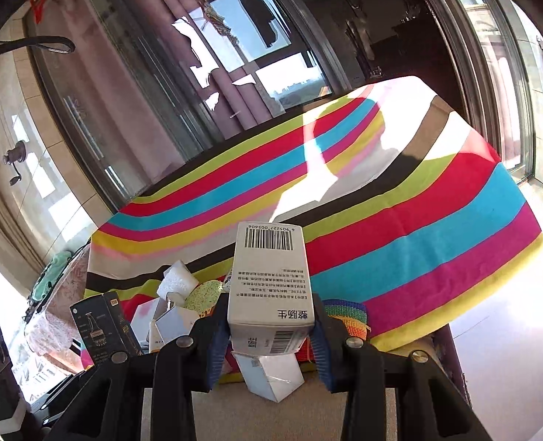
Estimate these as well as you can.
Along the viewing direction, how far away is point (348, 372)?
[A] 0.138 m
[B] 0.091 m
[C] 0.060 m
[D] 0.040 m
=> C
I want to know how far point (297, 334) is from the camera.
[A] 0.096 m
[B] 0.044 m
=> A
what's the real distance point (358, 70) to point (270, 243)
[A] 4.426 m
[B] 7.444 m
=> A
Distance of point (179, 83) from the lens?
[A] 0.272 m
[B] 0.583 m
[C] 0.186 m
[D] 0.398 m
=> B
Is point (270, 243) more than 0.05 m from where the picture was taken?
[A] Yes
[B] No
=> A
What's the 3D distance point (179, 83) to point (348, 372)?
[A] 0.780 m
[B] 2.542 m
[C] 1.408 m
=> A
